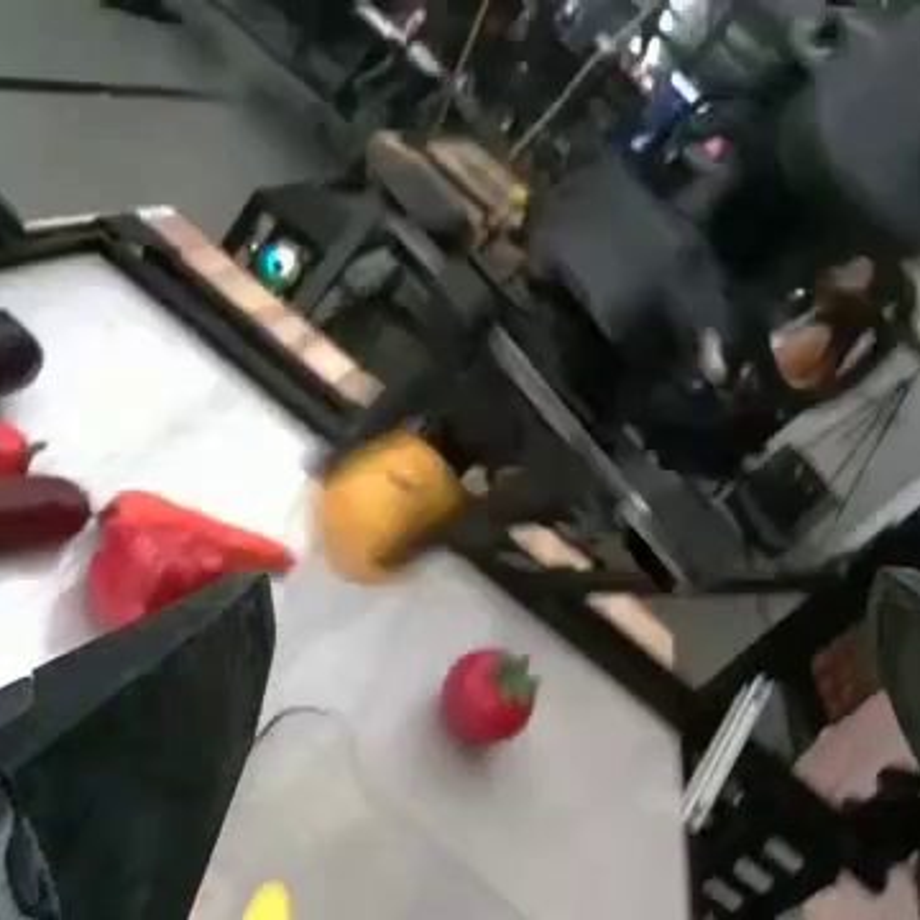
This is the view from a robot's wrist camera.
The fruit @ 387,502 is positioned to the gripper's left.
The along-axis distance from the fingertips to the fruit @ 387,502 works out to seven inches.
